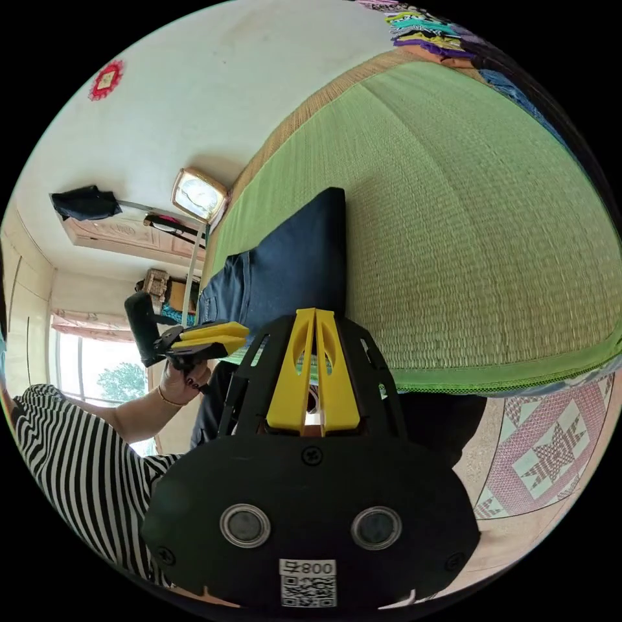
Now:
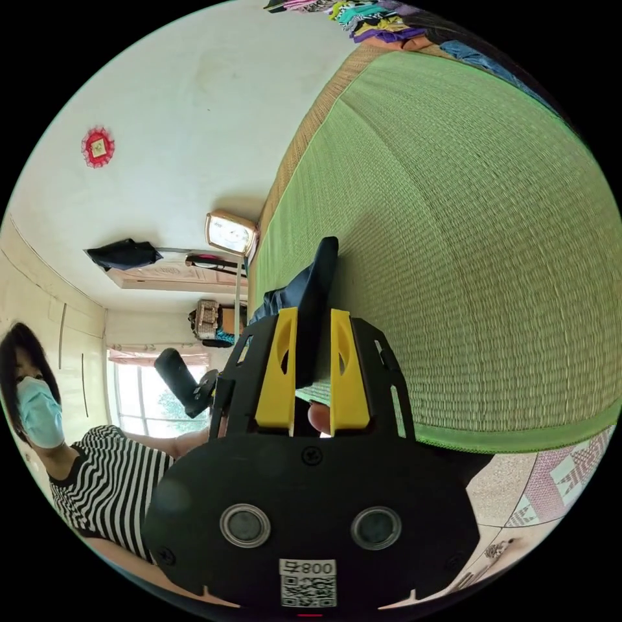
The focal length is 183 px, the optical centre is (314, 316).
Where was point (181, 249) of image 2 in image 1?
[143, 205]
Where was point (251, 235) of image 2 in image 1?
[220, 201]
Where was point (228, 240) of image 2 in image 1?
[194, 202]
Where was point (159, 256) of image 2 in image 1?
[119, 210]
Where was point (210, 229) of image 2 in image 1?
[179, 186]
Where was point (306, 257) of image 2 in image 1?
[288, 215]
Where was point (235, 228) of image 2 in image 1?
[205, 190]
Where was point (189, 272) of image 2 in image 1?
[144, 234]
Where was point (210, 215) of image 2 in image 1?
[184, 171]
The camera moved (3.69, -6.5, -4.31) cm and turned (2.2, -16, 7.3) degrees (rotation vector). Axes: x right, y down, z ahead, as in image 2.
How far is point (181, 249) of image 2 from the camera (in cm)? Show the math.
Match in image 1: (143, 205)
Lens distortion: too large to triangulate
Estimated depth: about 121.5 cm
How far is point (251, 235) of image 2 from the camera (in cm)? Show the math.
Match in image 1: (220, 201)
Lens distortion: too large to triangulate
Estimated depth: about 108.3 cm
